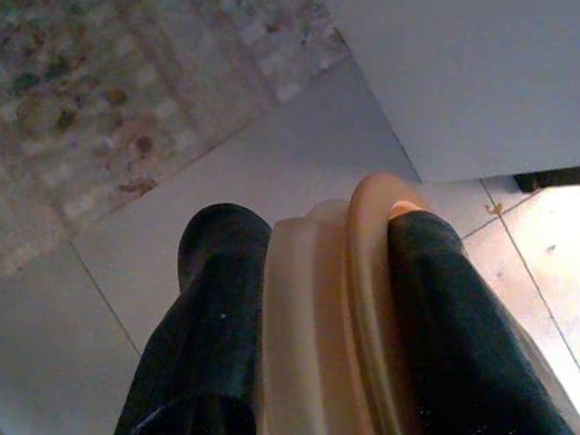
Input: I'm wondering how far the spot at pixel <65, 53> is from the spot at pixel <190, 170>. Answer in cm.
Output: 24.3 centimeters or so.
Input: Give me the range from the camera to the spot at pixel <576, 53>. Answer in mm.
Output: 318 millimeters, roughly.
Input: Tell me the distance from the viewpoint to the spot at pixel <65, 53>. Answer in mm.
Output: That's 643 millimeters.
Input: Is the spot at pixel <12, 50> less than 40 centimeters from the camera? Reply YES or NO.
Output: NO
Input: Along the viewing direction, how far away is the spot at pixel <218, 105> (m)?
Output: Maybe 0.672 meters.
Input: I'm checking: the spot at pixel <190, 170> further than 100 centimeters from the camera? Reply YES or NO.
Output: NO
